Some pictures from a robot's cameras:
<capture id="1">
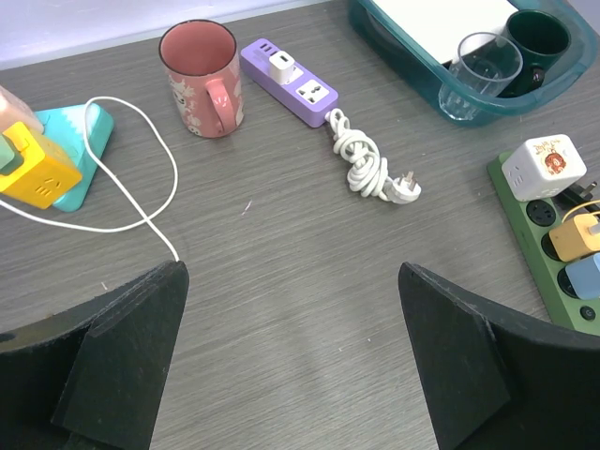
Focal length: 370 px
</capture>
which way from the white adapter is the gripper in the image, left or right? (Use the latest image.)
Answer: left
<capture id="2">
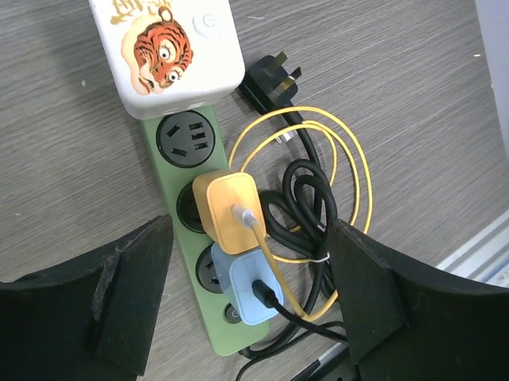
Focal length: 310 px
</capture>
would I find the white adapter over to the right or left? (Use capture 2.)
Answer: left
